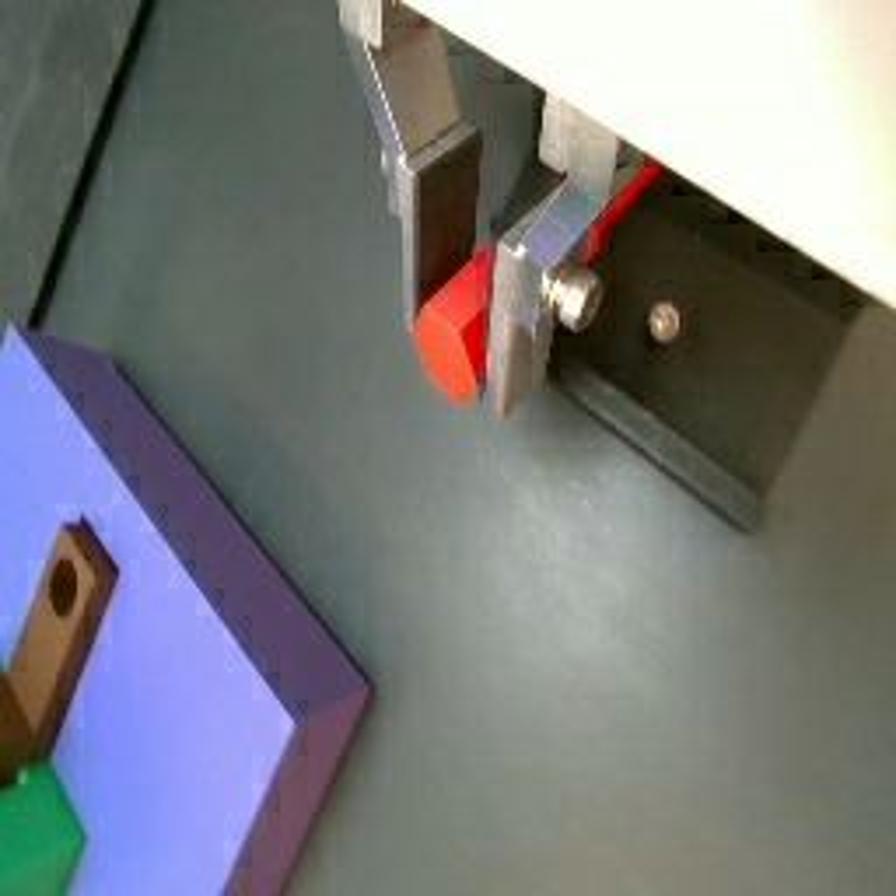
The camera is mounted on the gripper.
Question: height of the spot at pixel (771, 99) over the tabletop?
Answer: Its height is 5.6 inches.

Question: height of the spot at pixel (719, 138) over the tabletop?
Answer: It's 5.4 inches up.

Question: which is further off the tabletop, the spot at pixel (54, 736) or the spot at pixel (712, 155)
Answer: It's the spot at pixel (712, 155).

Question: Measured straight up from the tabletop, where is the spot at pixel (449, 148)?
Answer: It's 3.5 inches up.

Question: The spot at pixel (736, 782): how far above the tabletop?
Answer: It's 0.0 inches up.

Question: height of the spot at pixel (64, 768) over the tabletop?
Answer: Its height is 2.1 inches.

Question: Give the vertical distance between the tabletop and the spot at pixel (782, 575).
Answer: It's 0.0 inches up.

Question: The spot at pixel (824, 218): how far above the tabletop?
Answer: It's 5.4 inches up.

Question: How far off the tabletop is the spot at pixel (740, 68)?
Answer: Its height is 5.6 inches.

